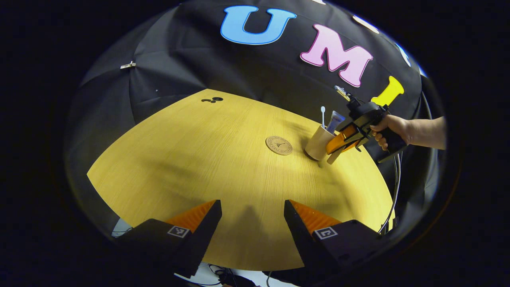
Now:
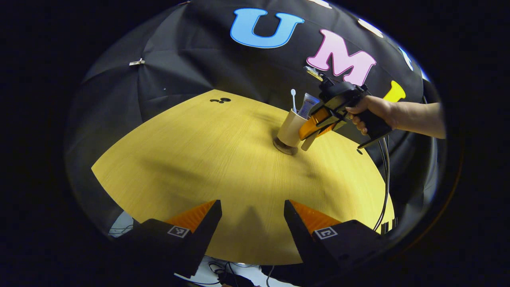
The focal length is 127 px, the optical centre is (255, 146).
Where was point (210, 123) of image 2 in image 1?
[201, 123]
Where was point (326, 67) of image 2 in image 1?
[320, 62]
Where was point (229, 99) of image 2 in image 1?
[221, 99]
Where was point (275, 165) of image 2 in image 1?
[268, 165]
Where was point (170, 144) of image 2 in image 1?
[160, 146]
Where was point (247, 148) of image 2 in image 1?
[239, 148]
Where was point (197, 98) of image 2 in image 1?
[189, 98]
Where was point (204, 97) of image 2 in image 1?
[197, 97]
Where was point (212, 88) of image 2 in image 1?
[205, 88]
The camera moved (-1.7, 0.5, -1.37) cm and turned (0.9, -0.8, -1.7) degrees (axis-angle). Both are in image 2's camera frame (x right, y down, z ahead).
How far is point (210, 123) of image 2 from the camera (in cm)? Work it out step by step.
Same point in image 1: (201, 123)
Lens distortion: too large to triangulate
Depth by eye ≈ 38.4 cm
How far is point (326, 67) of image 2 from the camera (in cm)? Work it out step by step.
Same point in image 1: (320, 62)
Lens distortion: too large to triangulate
Depth by eye ≈ 42.5 cm
